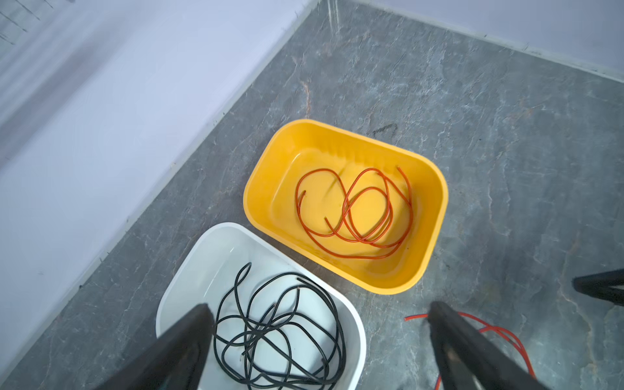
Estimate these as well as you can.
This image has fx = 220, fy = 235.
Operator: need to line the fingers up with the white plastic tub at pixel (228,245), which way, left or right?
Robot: Left
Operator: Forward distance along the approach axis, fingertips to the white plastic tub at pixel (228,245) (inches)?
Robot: 8.1 inches
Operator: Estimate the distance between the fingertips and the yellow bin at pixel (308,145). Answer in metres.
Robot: 0.298 metres
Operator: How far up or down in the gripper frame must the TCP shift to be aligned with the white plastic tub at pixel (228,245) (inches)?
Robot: Down: 5.1 inches
